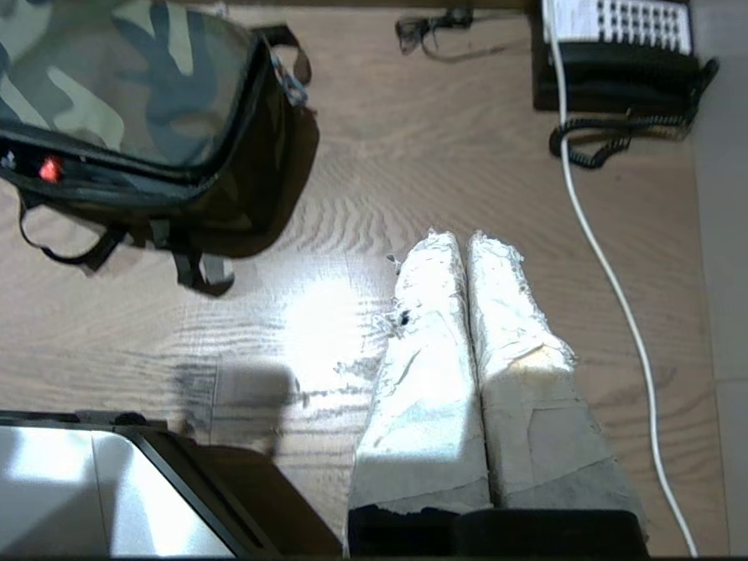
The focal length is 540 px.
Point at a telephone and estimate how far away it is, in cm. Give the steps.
Pixel: (638, 78)
Edge pixels: (532, 79), (711, 79)
Span in pixels = 711 - 532 = 179 px
Actual span ≈ 22.0 cm
Depth = focal length * actual span / span in pixels = 540 * 22.0 / 179 = 66.4 cm
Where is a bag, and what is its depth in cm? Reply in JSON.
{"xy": [121, 101], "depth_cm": 53.6}
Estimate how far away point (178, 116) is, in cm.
53.8
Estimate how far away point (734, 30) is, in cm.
62.8
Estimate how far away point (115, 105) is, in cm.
53.5
